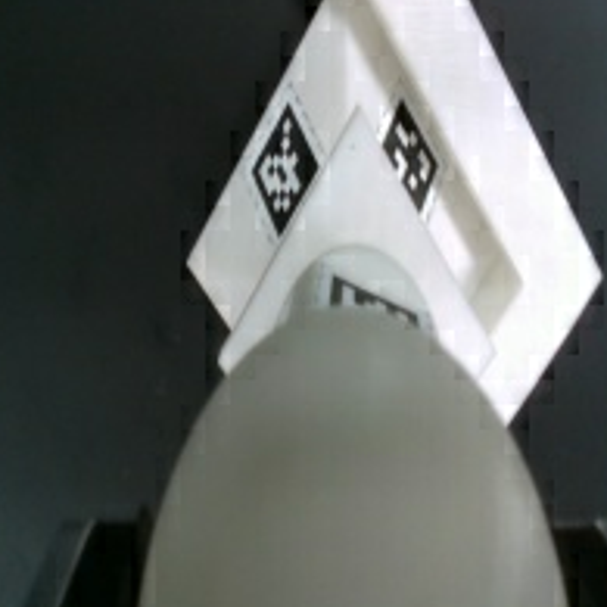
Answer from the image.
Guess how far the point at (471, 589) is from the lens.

2.4 in

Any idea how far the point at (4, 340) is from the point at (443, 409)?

7.8 in

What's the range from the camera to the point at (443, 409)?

2.7 in

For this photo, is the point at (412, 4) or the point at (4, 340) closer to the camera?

the point at (412, 4)

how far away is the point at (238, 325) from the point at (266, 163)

2.0 in

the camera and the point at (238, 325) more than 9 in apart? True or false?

false

